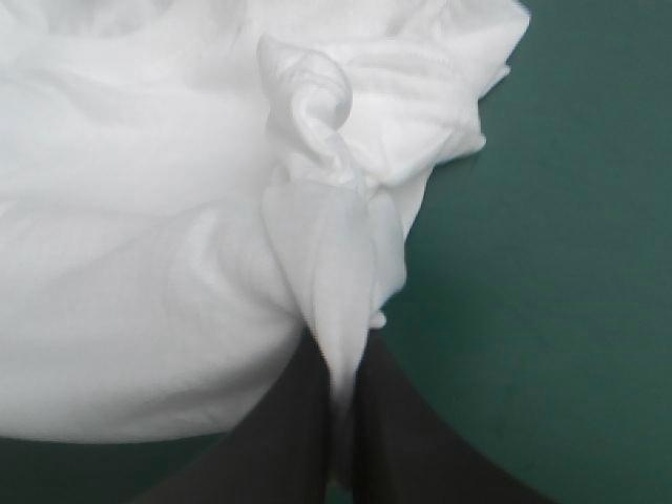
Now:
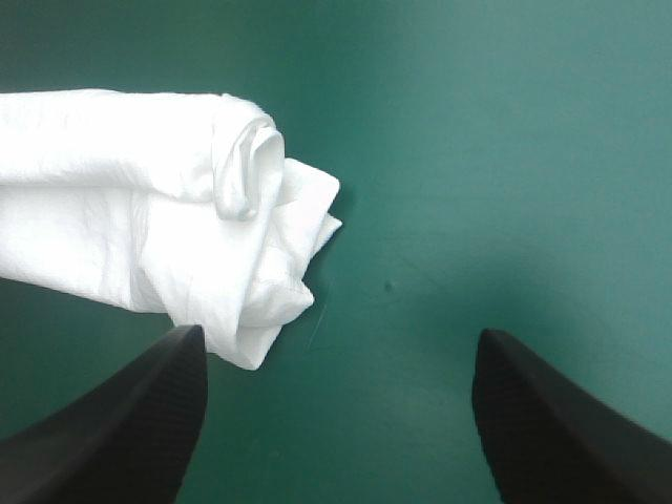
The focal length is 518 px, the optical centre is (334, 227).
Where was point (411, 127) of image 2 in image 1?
out of view
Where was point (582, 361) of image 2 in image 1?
out of view
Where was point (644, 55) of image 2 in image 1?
out of view
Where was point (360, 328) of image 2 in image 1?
[523, 187]
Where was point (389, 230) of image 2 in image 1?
[564, 85]
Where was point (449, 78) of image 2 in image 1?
out of view
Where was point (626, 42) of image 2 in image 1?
out of view
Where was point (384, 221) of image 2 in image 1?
[560, 75]
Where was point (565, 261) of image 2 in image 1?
out of view
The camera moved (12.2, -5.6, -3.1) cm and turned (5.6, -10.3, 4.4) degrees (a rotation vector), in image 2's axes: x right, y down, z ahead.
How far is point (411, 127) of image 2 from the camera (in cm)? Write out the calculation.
Same point in image 1: out of view, so can't triangulate
Estimated depth ≈ 26.7 cm
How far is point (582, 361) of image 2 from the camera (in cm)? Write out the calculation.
Same point in image 1: out of view, so can't triangulate
Estimated depth ≈ 23.3 cm
